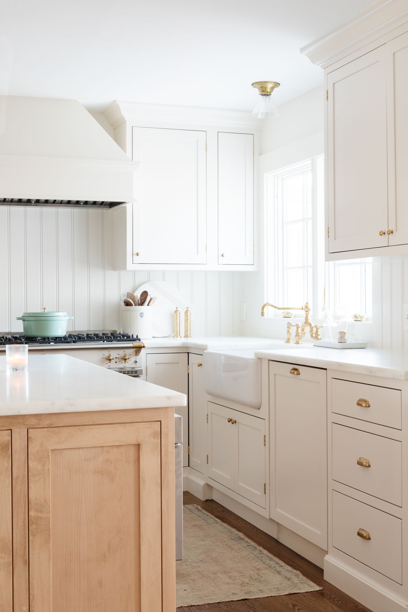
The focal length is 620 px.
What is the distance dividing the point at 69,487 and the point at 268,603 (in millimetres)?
1291

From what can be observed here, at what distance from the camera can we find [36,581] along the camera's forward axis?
1564 mm

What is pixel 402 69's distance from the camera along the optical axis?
258 cm

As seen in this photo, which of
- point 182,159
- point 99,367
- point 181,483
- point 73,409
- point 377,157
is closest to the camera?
point 73,409

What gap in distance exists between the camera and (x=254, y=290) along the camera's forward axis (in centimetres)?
464

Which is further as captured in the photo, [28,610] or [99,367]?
[99,367]

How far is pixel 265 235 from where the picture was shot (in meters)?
4.46

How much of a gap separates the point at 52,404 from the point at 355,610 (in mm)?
1574

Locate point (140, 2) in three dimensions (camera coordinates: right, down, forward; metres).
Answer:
(-0.27, -1.30, 2.67)

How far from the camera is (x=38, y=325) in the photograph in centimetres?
395

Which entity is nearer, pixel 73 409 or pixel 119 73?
pixel 73 409

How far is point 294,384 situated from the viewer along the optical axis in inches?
113

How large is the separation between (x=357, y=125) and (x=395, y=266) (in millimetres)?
720

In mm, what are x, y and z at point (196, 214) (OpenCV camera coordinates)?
(-51, -637, 4336)

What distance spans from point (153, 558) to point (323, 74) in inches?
111

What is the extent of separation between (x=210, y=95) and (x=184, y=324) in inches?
63.3

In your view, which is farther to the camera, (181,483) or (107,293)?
(107,293)

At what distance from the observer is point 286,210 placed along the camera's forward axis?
14.2 feet

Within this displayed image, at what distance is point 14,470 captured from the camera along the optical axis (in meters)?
1.56

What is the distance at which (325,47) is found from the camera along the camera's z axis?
3.06m

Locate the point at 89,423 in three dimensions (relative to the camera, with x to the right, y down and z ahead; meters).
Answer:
(-0.30, 0.30, 1.61)

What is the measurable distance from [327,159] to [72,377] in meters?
1.80

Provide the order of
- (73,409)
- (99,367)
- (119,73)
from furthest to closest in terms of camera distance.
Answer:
(119,73) > (99,367) > (73,409)
